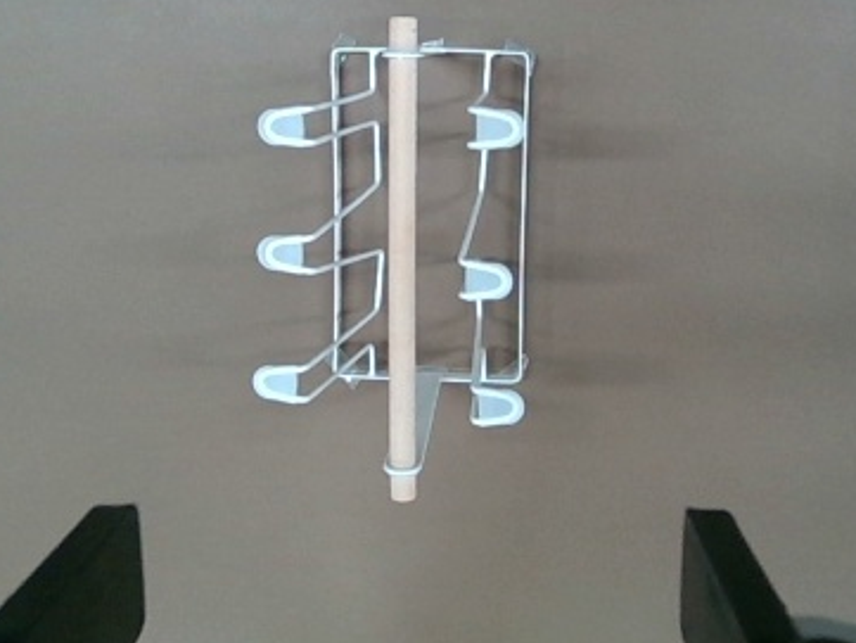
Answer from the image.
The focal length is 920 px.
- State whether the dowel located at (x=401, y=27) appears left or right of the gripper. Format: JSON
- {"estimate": "left"}
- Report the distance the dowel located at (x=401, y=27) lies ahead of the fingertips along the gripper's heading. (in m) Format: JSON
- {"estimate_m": 0.291}
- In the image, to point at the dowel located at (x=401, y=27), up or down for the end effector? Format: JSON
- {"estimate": "up"}
